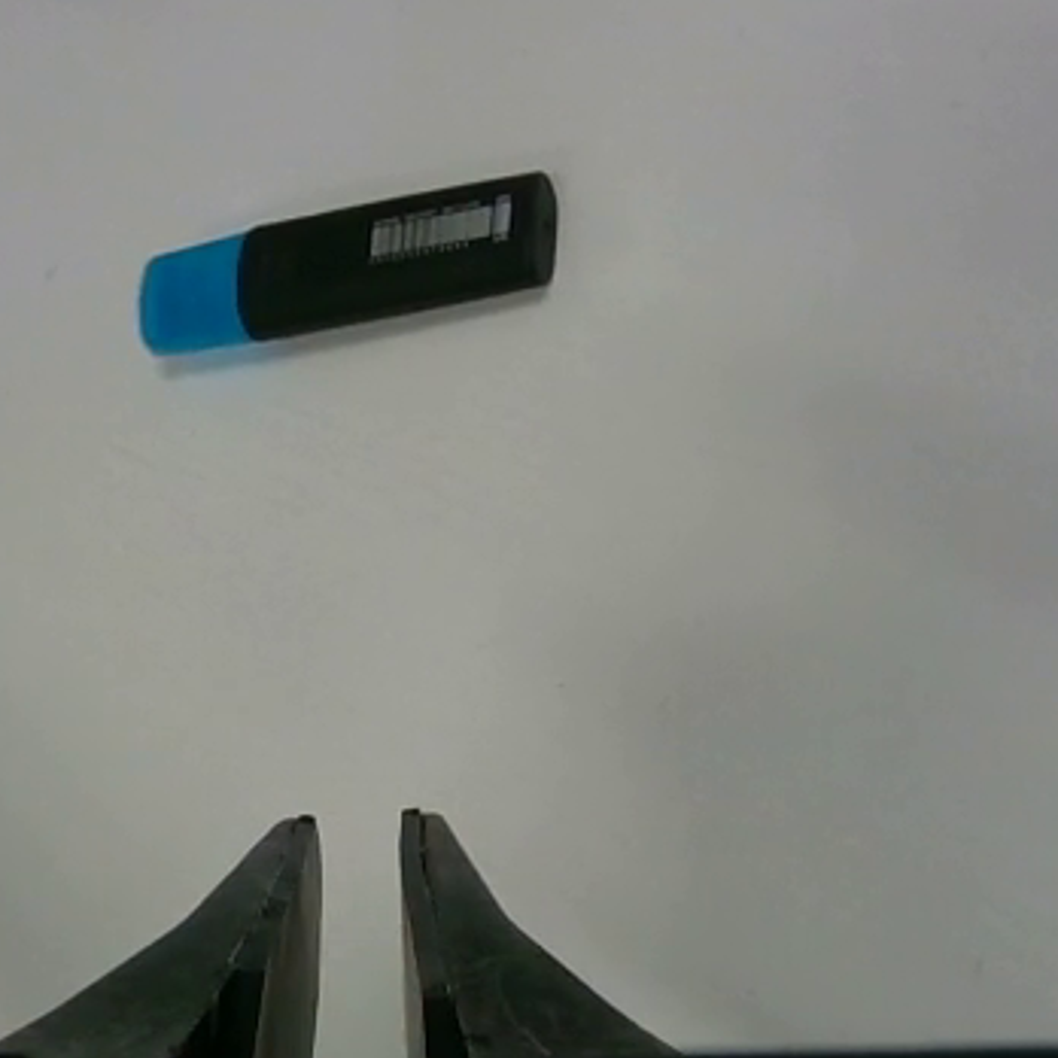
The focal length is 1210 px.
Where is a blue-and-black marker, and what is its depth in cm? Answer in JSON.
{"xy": [433, 250], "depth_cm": 25.2}
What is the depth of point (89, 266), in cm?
32.7
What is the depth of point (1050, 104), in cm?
19.9
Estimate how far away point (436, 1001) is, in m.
0.088
